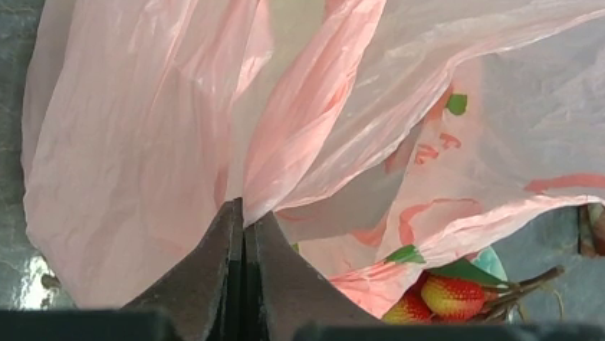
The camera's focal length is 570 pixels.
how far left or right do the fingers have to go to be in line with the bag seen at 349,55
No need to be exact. 3 cm to the right
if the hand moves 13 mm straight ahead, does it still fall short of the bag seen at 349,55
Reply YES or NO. YES
